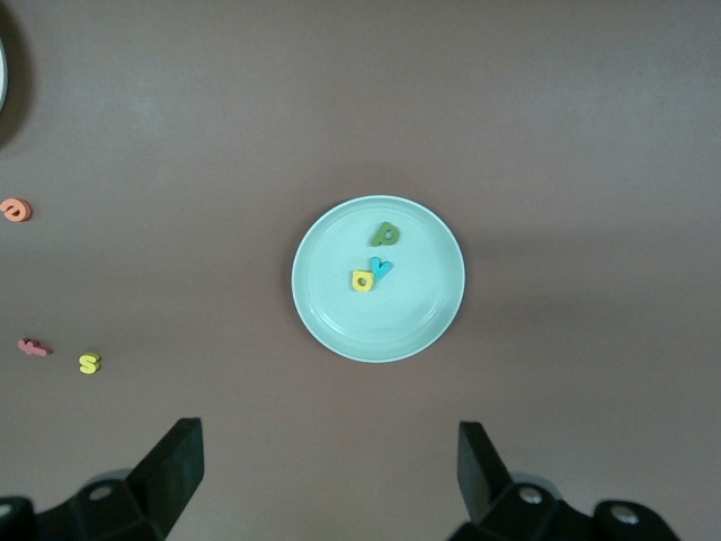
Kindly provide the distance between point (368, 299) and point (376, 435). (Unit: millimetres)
193 mm.
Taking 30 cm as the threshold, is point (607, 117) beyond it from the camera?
Yes.
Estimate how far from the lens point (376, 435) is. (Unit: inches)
22.9 in.
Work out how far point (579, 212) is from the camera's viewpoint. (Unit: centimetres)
51.5 cm.
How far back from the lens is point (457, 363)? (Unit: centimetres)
55.8 cm.
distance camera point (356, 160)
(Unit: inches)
19.3 in.
